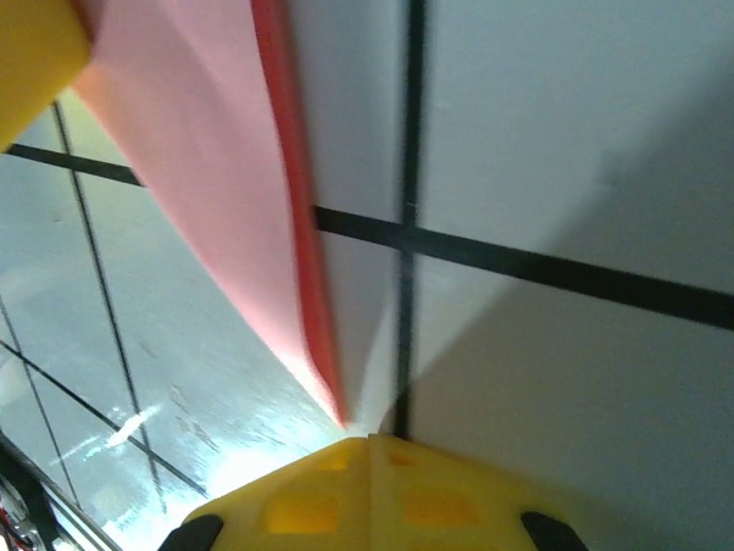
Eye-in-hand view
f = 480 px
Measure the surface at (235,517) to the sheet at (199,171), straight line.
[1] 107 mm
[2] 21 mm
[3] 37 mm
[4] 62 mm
[4] 62 mm
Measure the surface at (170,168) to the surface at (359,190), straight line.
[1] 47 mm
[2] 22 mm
[1] 47 mm
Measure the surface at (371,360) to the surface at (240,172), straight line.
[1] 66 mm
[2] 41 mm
[2] 41 mm
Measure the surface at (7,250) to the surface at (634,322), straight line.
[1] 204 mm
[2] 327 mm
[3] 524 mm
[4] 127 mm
[1] 204 mm
